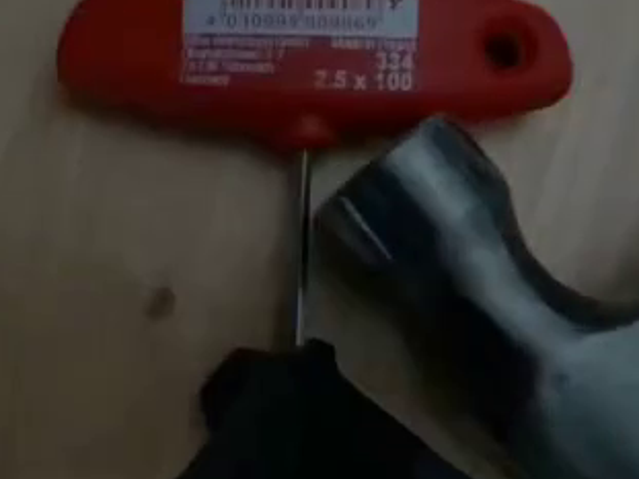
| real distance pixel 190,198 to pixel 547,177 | 5 centimetres |
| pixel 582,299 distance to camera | 9 centimetres |
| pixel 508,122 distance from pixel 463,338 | 4 centimetres |
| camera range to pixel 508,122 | 11 centimetres |
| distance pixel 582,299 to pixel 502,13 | 4 centimetres |
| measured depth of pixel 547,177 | 11 centimetres |
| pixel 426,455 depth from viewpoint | 7 centimetres |
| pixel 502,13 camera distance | 10 centimetres |
